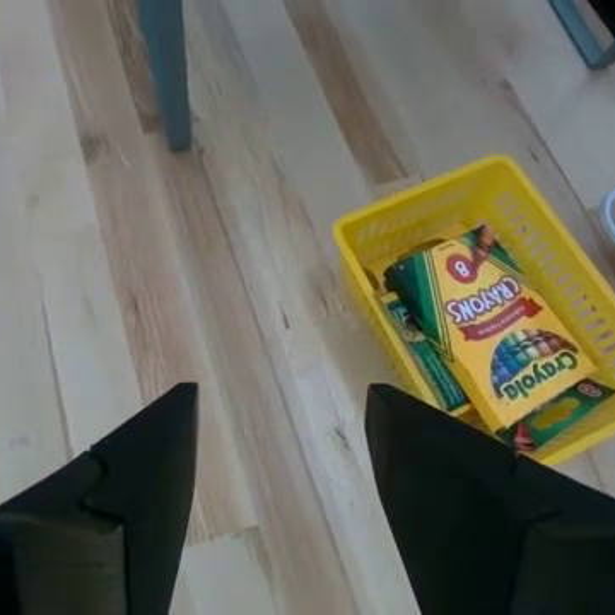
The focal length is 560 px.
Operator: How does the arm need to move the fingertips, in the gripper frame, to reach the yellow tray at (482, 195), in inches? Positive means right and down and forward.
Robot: 5.4, -0.2, 9.1
